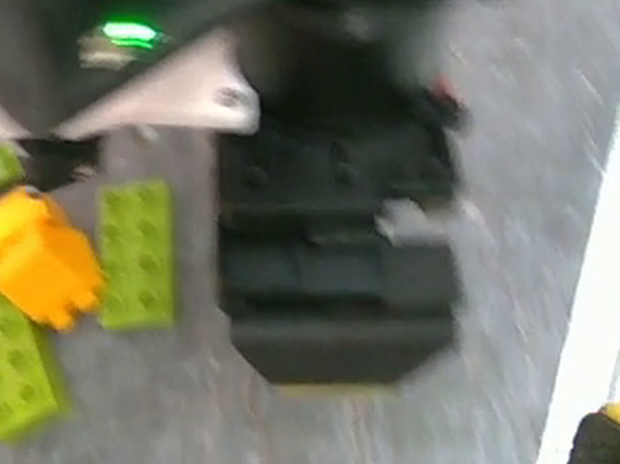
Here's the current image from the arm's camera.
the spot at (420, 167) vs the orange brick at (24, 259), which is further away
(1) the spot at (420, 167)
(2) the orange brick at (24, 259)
(2) the orange brick at (24, 259)
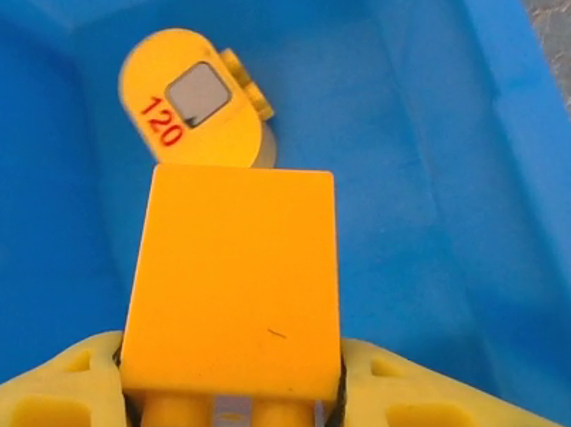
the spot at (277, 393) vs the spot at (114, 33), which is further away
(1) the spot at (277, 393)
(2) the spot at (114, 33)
(2) the spot at (114, 33)
